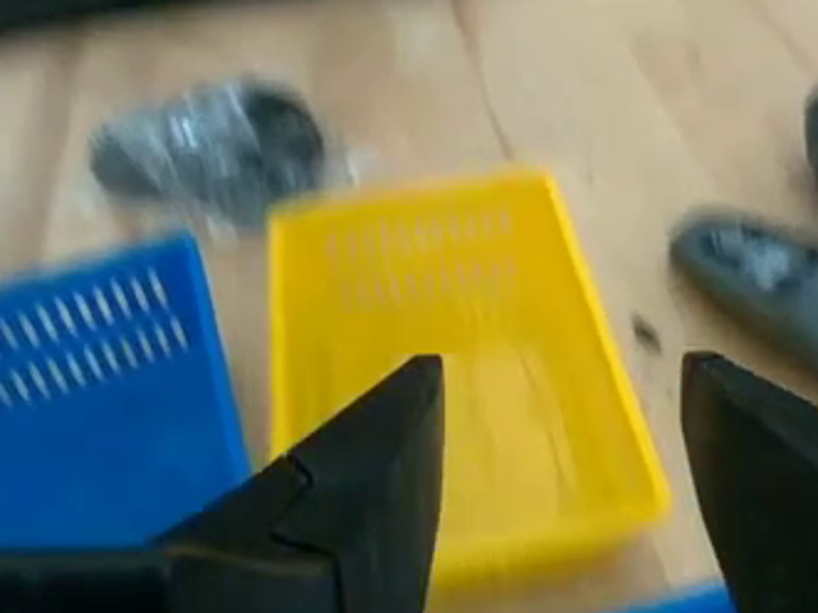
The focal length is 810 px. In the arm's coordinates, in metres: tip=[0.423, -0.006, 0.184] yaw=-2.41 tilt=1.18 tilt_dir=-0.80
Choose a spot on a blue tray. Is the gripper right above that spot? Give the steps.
Blue tray: at (53, 431)
Where the gripper would land: below the image
Error right in the image ~ -0.197 m
Error up in the image ~ 0.115 m
Image right, in the arm's axes = (cos(yaw), sin(yaw)) = (cos(-2.41), sin(-2.41)) = (-0.744, -0.668)
Image up, in the arm's axes = (-sin(yaw), cos(yaw)) = (0.668, -0.744)
Move = error right * image right + error up * image up = -0.197 * (-0.744, -0.668) + 0.115 * (0.668, -0.744) = (0.223, 0.046) m
New position = tip + move = (0.423, -0.006) + (0.223, 0.046) = (0.646, 0.040) m
Distance to move = sqrt(0.223**2 + 0.046**2) = 0.228 m
Lined up (within 0.02 m)? 0.228 >= 0.02, so no
